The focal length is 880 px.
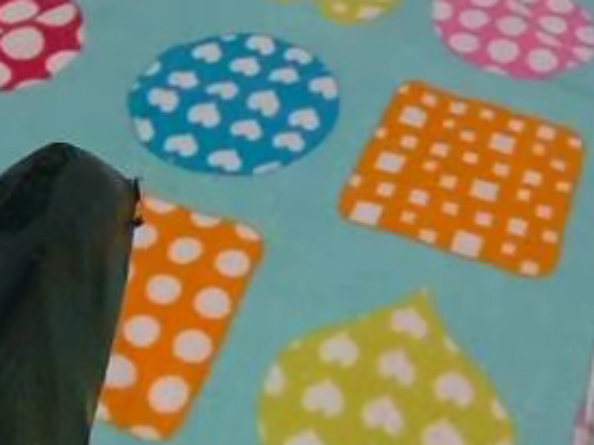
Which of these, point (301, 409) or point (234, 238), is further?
point (234, 238)

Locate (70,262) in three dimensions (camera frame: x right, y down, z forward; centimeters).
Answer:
(-2.0, 0.3, 8.2)

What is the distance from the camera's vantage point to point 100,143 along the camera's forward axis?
1.805ft

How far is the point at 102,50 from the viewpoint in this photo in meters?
0.605

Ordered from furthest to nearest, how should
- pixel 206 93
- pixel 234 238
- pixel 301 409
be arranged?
1. pixel 206 93
2. pixel 234 238
3. pixel 301 409

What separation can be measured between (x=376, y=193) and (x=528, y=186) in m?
0.099

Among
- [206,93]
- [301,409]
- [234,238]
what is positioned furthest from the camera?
[206,93]

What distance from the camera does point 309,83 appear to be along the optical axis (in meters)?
0.604

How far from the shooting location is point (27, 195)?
0.082 metres

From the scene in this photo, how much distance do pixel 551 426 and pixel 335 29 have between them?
0.327 metres

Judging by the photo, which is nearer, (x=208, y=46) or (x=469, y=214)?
(x=469, y=214)

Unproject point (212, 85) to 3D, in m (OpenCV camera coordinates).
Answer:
(-0.056, -0.092, 0.594)

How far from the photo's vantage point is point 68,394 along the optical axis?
84mm

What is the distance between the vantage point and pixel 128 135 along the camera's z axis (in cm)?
55.7

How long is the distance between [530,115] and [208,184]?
0.229 metres

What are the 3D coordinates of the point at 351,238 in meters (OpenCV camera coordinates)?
(0.032, 0.009, 0.519)

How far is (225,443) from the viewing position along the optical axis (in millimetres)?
432

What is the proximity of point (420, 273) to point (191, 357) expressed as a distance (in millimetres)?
138

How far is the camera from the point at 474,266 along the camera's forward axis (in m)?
0.512

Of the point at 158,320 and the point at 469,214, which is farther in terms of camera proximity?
the point at 469,214

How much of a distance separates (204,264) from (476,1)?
1.077 feet

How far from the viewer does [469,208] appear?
541 millimetres

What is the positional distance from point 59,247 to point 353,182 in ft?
1.554
